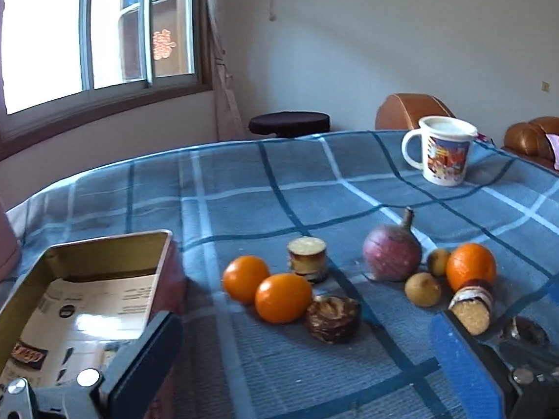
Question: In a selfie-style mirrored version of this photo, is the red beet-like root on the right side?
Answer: no

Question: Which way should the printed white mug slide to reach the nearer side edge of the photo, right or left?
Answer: right

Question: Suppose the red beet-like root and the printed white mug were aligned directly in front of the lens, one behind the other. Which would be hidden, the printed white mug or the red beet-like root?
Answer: the printed white mug

